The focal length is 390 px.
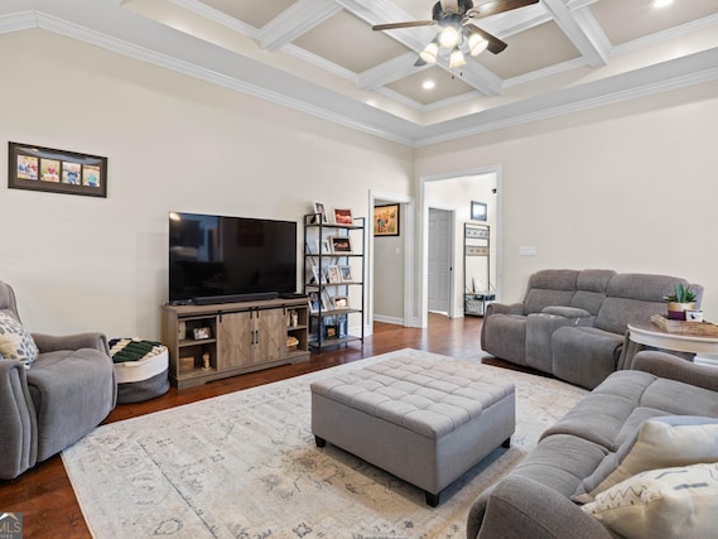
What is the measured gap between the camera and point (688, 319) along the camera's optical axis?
2.84m

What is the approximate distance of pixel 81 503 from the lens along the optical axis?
183cm

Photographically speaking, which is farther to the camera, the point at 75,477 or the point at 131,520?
the point at 75,477

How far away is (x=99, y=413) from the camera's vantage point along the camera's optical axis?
2.52m

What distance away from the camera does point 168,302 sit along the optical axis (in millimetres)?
3736

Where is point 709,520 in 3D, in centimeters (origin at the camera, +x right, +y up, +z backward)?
(69, -50, -80)

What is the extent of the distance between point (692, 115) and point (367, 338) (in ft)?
14.8

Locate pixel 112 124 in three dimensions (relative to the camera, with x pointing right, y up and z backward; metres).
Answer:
(-2.22, 1.31, -3.45)

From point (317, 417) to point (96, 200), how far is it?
274 centimetres

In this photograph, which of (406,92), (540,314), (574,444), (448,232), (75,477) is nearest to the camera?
(574,444)

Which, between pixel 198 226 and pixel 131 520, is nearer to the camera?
pixel 131 520

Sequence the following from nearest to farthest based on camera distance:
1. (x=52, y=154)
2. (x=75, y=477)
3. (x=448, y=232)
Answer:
1. (x=75, y=477)
2. (x=52, y=154)
3. (x=448, y=232)

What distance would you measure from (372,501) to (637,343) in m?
2.56

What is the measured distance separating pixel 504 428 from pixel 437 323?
4.68m

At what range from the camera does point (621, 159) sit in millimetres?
4645

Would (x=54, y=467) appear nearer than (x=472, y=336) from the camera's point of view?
Yes

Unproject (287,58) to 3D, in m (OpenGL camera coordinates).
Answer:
(-0.76, 2.21, -4.08)

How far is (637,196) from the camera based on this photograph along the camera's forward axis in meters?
4.54

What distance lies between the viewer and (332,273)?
17.3ft

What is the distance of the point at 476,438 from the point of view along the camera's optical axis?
2.08m

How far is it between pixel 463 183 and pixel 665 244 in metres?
4.02

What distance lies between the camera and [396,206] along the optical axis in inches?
272

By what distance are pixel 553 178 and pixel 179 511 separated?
207 inches
